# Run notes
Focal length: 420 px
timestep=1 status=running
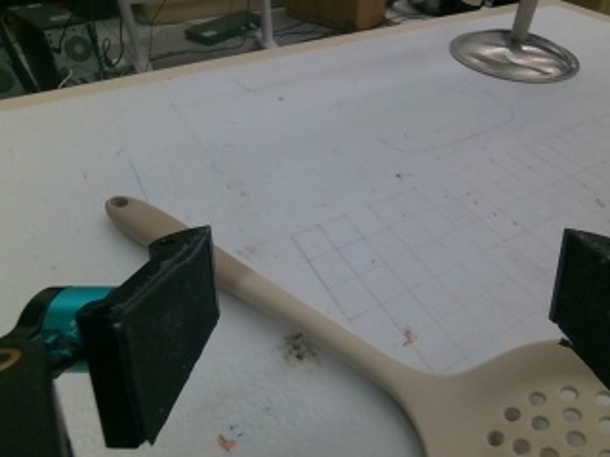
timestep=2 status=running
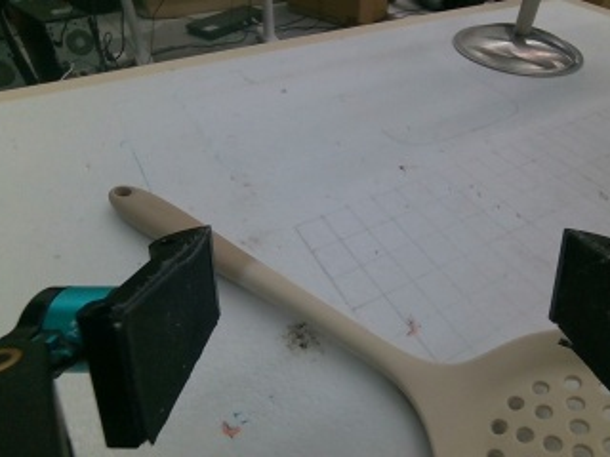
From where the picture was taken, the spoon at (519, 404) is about 17 cm away.
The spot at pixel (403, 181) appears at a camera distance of 29 cm.
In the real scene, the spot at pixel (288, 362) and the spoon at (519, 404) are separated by 11 cm, point to point.
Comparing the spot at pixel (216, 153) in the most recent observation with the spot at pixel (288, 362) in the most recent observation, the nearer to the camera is the spot at pixel (288, 362) in the most recent observation.
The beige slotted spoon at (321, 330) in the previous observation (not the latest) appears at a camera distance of 20 cm.
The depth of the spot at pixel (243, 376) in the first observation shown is 20 cm.
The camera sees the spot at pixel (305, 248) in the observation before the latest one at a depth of 26 cm.
